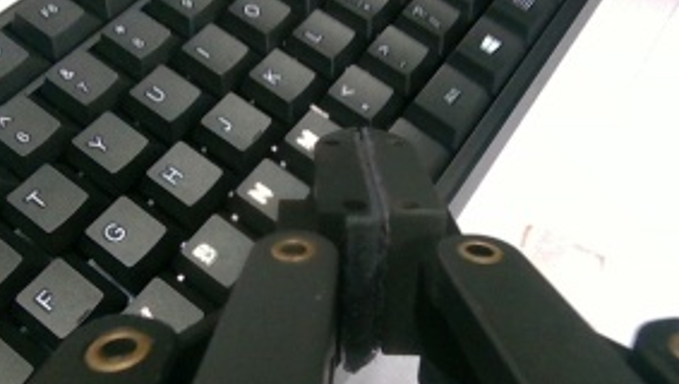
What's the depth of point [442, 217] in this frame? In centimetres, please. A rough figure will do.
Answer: 8 centimetres.
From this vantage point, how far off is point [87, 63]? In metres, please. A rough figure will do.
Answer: I'd estimate 0.13 metres.
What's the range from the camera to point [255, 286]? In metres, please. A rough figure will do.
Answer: I'd estimate 0.07 metres.
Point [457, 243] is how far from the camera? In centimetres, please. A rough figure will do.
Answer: 8 centimetres.
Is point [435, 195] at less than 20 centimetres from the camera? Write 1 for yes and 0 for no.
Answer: 1
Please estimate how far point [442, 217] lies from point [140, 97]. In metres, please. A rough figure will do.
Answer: Somewhere around 0.08 metres.
